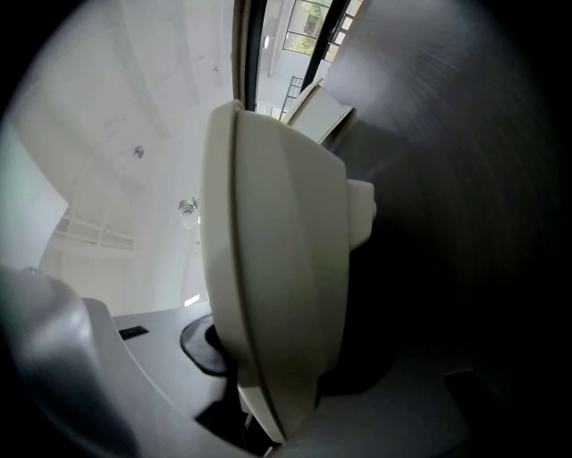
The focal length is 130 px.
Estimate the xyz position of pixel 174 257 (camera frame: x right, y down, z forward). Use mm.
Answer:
(-2109, 544, 2044)

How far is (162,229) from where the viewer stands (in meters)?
2.07

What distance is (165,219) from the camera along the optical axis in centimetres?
213.6

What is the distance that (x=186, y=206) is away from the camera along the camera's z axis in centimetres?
44.1

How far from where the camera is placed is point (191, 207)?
1.488 ft

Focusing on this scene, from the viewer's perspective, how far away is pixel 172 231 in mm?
2148

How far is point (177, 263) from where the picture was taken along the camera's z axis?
2.04m

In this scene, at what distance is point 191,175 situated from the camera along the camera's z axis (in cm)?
248.8

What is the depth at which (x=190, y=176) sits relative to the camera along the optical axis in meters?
2.48

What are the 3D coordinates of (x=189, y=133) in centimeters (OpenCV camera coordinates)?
(-253.6, -242.4, 256.3)

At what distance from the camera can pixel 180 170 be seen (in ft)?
7.89
